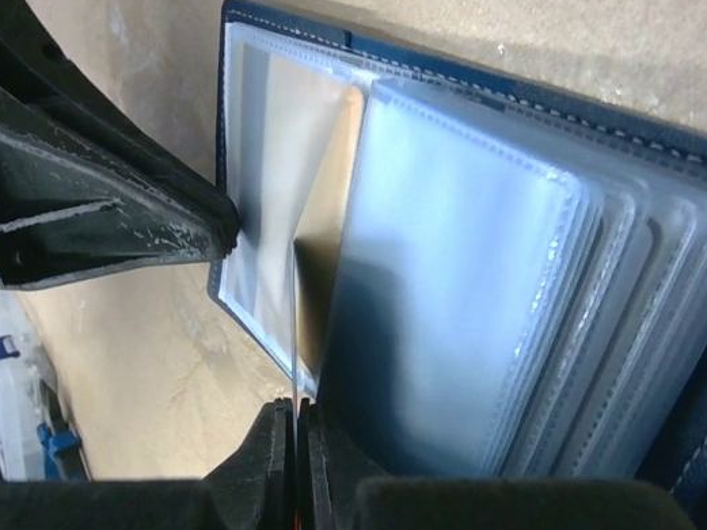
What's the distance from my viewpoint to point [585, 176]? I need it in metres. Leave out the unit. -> 0.084
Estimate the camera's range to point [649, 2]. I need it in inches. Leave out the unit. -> 3.7
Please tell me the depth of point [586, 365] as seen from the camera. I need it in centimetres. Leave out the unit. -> 9.2
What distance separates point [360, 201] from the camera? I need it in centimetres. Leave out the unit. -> 12.6
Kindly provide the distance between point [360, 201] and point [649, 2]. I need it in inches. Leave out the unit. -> 2.4
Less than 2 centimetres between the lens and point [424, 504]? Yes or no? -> No
